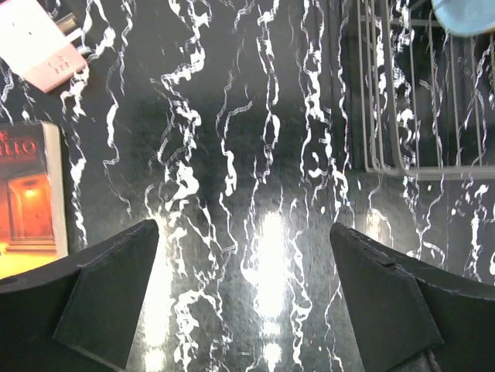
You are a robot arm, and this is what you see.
Taken left-right from the claw, the book seen at (x=33, y=230) is located 229 mm to the left.
